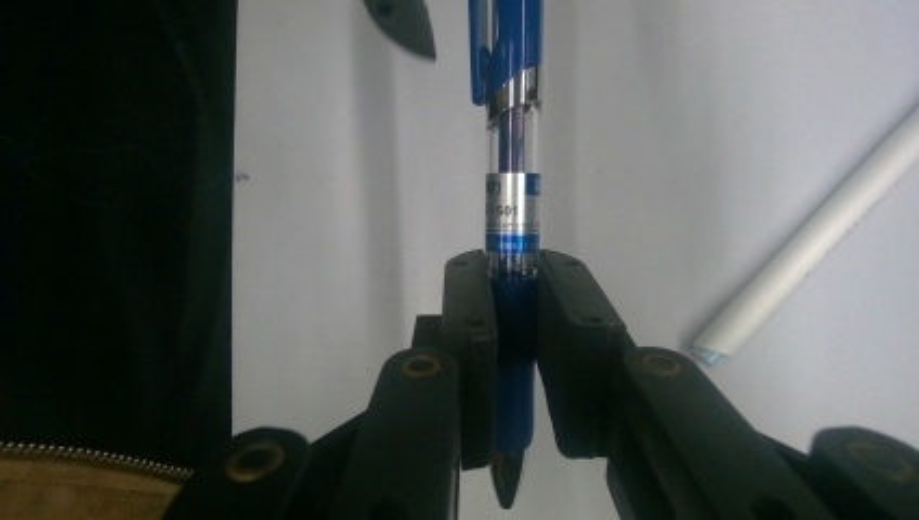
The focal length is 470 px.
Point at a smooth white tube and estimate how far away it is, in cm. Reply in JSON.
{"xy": [729, 330], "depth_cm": 17.2}
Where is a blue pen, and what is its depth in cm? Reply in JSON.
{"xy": [506, 55], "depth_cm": 7.9}
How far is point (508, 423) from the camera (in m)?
0.088
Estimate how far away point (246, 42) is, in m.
0.178
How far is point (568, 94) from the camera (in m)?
0.182
